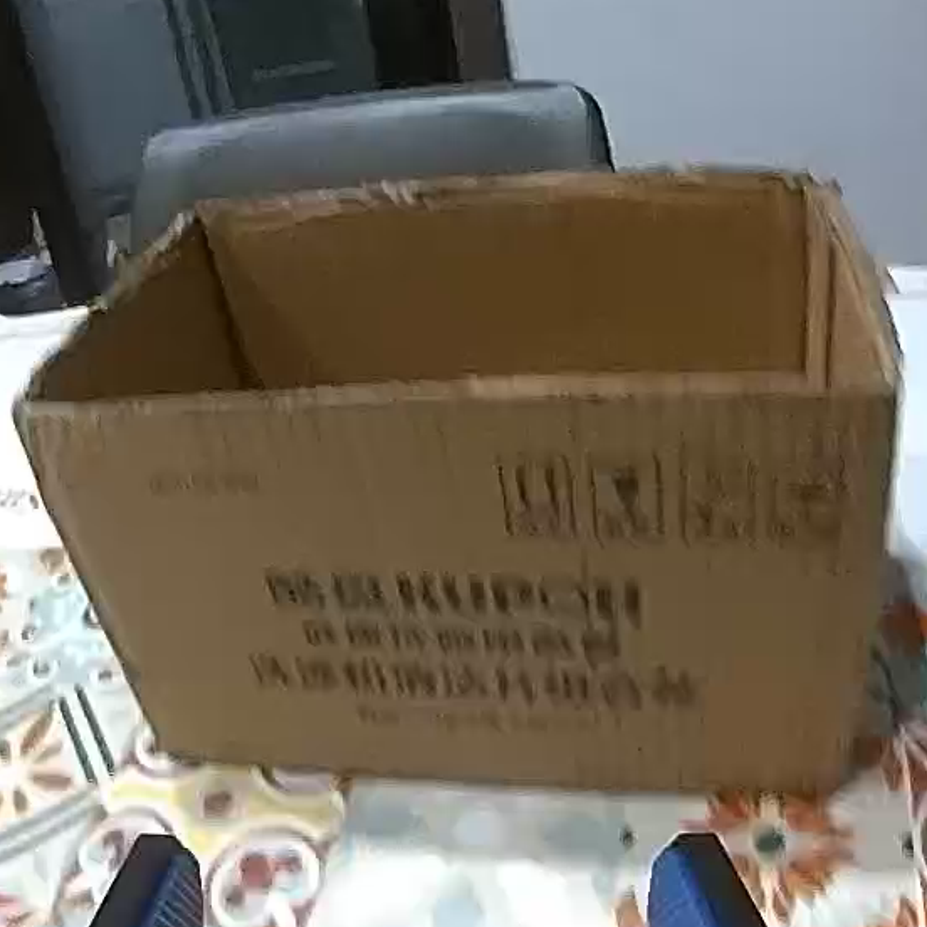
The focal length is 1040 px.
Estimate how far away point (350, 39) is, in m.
1.38
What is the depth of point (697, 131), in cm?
126.8
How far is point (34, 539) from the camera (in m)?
0.50
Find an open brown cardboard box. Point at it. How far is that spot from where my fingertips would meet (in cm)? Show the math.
Where the fingertips would meet: pixel (434, 863), depth ≈ 12.9 cm
Open brown cardboard box: pixel (477, 578), depth ≈ 26.8 cm
Ahead = object depth - fingertip depth = 26.8 - 12.9 = 13.9 cm
Right of the fingertips ≈ 1.2 cm
Down from the fingertips ≈ -3.6 cm
Distance = √(ahead² + right² + down²) = √(13.9² + 1.2² + (-3.6)²) = 14.4 cm
